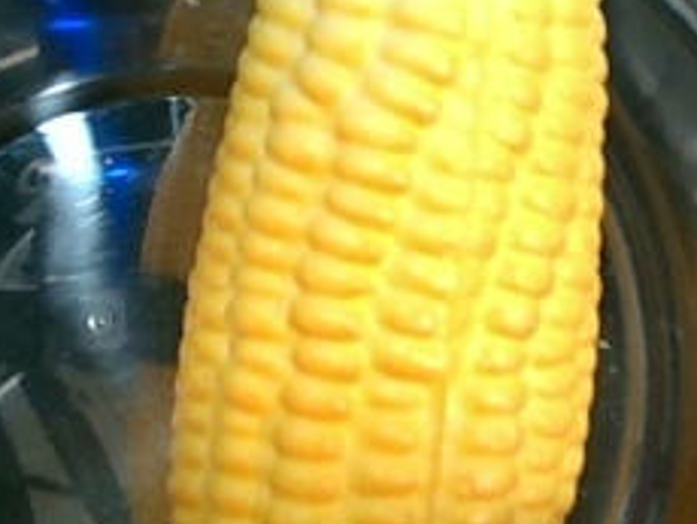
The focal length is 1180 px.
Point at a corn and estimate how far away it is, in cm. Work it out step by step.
Pixel: (392, 289)
Endpoints: (205, 215), (599, 262)
Apparent span = √((599 − 205)² + (262 − 215)²) = 397 px
Physical span ≈ 4.2 cm
Depth = focal length × physical span / apparent span = 1180 × 4.2 / 397 = 12.5 cm
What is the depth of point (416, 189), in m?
0.115
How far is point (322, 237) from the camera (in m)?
0.115
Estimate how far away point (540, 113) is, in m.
0.119
